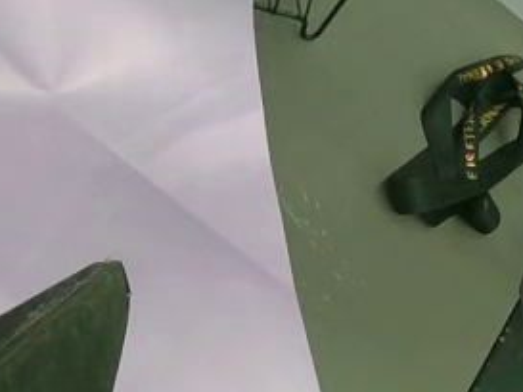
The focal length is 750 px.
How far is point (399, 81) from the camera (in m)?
0.64
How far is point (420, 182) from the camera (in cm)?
55.1
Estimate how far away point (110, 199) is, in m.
0.45
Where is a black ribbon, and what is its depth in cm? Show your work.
Location: (449, 180)
Edges: (422, 117), (520, 166)
Apparent size = √((520 − 422)² + (166 − 117)²) = 110 px
Physical size ≈ 9.5 cm
Depth = focal length × physical size / apparent size = 750 × 9.5 / 110 = 64.8 cm
